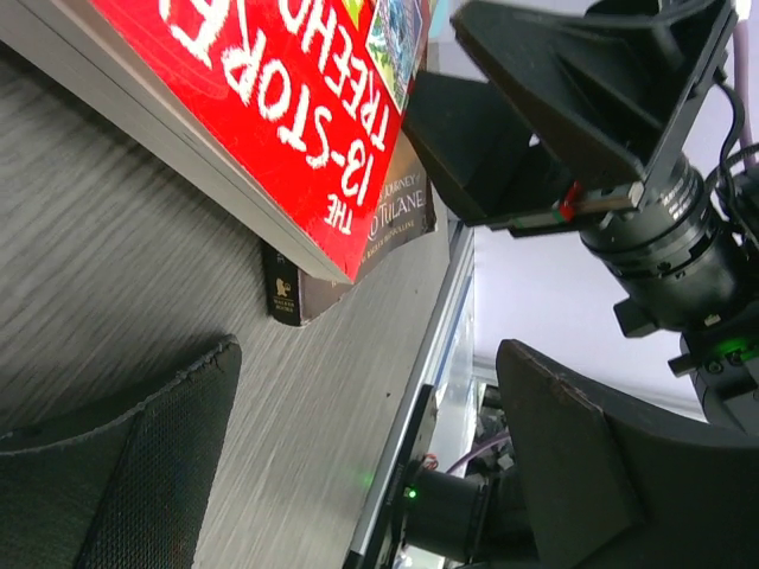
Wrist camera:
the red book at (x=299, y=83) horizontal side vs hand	left
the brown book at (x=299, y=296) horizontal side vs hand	left
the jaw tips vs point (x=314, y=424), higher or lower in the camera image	higher
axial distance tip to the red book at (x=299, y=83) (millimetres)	20
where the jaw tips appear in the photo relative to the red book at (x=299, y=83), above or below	below
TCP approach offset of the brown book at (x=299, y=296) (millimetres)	18
